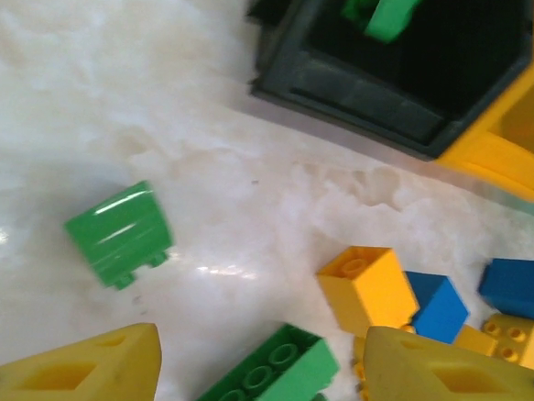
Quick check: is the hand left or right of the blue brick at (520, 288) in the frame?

left

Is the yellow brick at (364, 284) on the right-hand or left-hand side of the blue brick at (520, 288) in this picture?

left

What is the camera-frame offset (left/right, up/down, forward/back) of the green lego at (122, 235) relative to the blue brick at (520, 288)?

left: 23.0 cm, up: 4.5 cm, back: 11.7 cm

